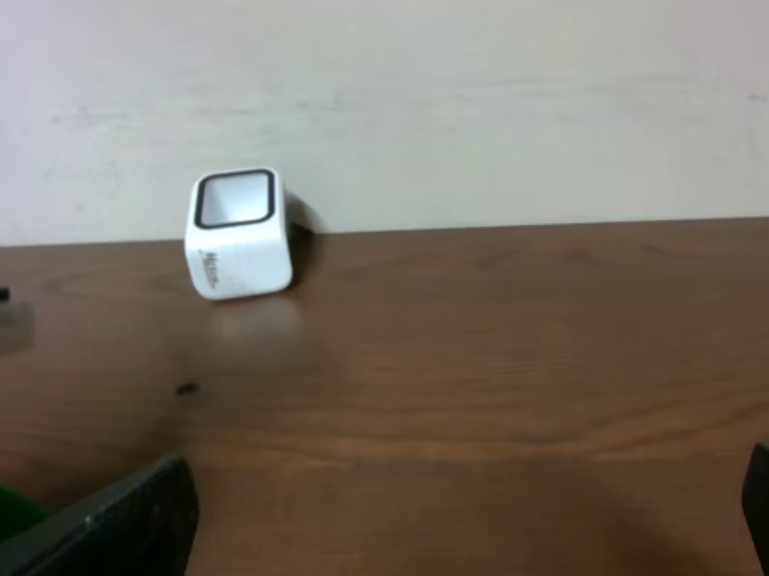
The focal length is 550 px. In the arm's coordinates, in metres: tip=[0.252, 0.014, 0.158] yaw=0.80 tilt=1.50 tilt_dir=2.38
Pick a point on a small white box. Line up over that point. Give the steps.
Small white box: at (239, 229)
Spot straight below the gripper: below the picture
Offset right in the picture ≈ -0.200 m
Offset up in the picture ≈ 0.374 m
Picture right, in the arm's axes = (cos(yaw), sin(yaw)) = (cos(0.80), sin(0.80)) = (0.697, 0.717)
Picture up, in the arm's axes = (-sin(yaw), cos(yaw)) = (-0.717, 0.697)
Move = offset right × picture right + offset up × picture up = -0.200 × (0.697, 0.717) + 0.374 × (-0.717, 0.697) = (-0.408, 0.117) m
Target = tip + move = (0.252, 0.014) + (-0.408, 0.117) = (-0.156, 0.131) m
Length of the move = √((-0.408)² + 0.117²) = 0.424 m
Already lined up (within 0.02 m)? 0.424 ≥ 0.02, so no
